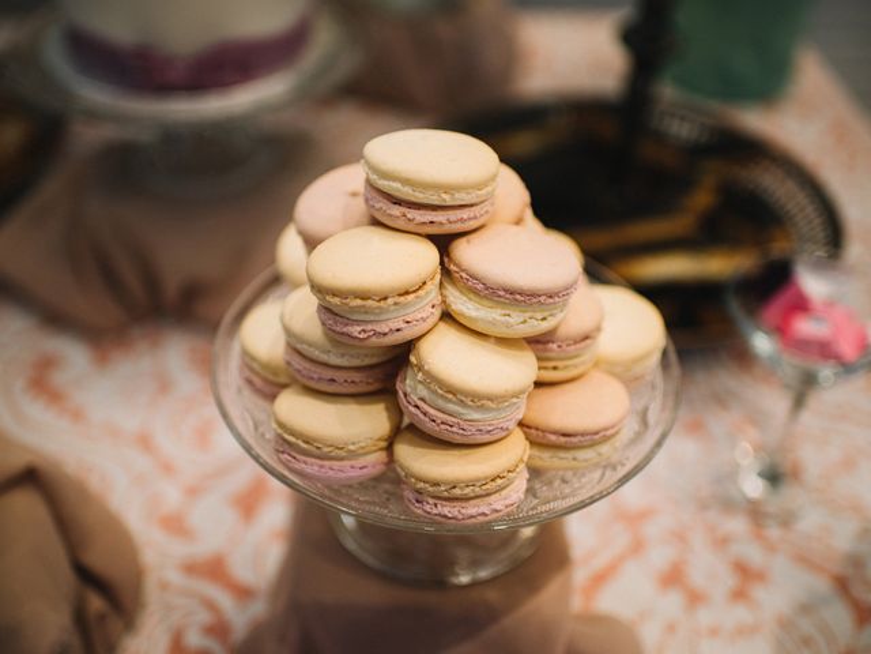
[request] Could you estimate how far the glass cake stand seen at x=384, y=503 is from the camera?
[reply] 43.3 cm.
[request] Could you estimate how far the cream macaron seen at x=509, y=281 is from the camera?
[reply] 41.5 cm.
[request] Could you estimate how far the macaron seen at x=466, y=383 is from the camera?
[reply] 40.8 cm.
